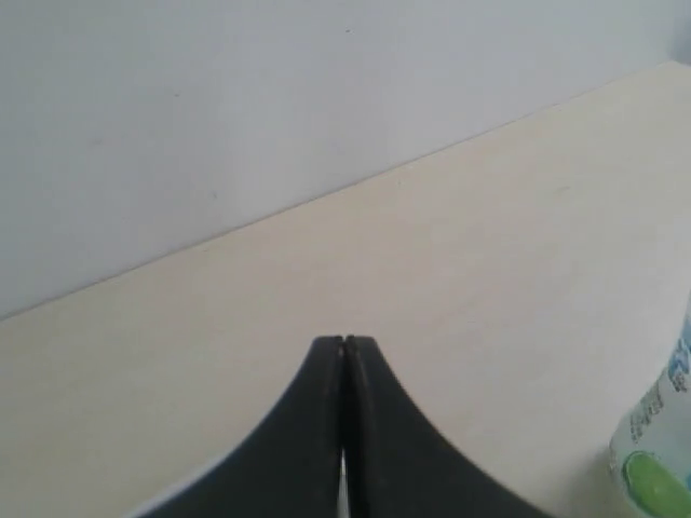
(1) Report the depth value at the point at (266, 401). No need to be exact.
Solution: About 39 cm from the camera.
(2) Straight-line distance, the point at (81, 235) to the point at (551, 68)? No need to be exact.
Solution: Looks like 55 cm.
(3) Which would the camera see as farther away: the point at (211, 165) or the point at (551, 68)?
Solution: My answer is the point at (551, 68).
